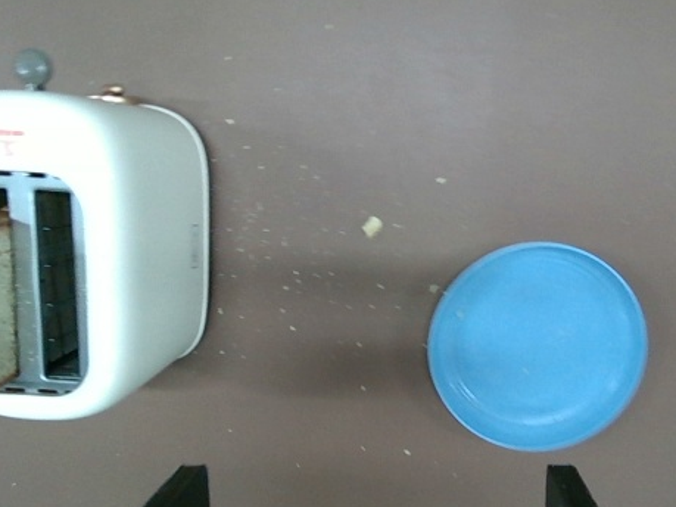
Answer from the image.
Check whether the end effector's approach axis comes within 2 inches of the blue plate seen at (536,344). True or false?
false

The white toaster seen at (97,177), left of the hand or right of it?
left

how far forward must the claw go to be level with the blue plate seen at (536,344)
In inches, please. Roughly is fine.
about 15 inches

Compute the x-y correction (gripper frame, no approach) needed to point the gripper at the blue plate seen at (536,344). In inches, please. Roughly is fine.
5 inches to the right and 2 inches down

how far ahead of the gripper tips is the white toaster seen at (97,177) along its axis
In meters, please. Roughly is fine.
about 0.21 meters

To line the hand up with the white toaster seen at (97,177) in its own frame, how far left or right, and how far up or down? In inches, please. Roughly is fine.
8 inches to the left and 4 inches up

